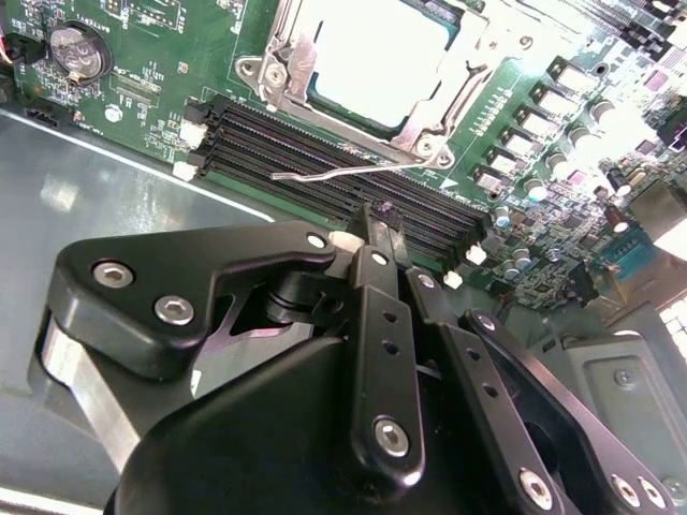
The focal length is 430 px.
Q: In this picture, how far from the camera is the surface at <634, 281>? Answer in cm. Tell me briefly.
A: Roughly 21.1 cm from the viewpoint.
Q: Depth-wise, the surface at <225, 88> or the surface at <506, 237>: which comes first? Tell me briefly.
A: I'd say the surface at <225, 88>.
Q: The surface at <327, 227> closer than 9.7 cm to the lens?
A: no
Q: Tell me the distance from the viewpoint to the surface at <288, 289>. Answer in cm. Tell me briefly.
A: The depth is 10.9 cm.
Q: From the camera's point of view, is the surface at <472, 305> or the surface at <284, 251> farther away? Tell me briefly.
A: That's the surface at <472, 305>.
